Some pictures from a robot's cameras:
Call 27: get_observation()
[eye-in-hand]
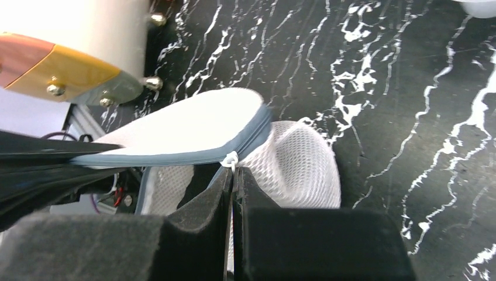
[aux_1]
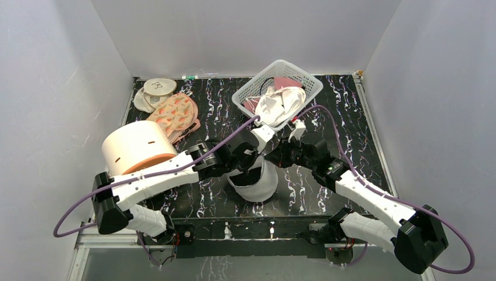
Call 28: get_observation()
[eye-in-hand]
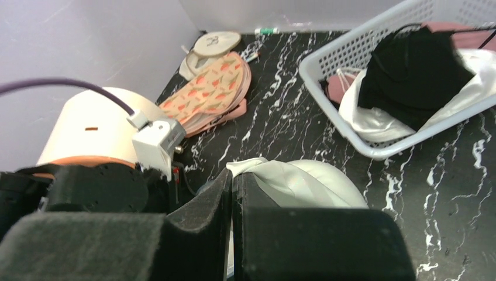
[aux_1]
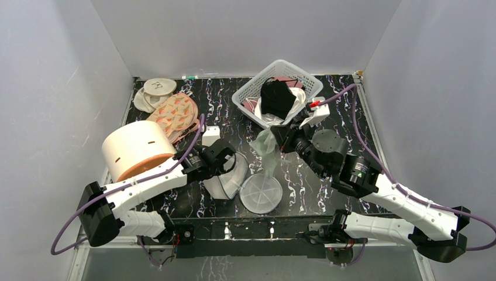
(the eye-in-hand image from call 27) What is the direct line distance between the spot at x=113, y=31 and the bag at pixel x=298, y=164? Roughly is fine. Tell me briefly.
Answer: Looks like 0.34 m.
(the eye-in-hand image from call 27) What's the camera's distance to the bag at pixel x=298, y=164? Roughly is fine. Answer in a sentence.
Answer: The bag at pixel x=298, y=164 sits about 0.18 m away.
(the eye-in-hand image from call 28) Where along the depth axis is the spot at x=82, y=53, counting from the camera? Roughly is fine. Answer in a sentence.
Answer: That's 0.65 m.
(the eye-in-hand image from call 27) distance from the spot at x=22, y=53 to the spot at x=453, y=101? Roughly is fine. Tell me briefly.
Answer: Somewhere around 0.47 m.
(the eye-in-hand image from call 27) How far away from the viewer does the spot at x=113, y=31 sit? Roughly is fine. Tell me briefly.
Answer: Around 0.36 m.
